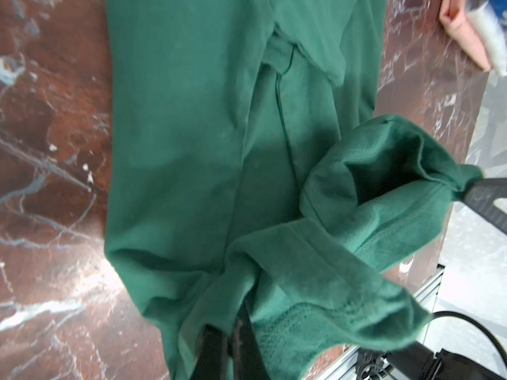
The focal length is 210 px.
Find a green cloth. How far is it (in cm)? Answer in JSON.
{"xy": [232, 116], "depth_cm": 13.7}
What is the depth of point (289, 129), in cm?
16.3
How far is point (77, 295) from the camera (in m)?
0.12
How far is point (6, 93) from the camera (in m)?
0.09
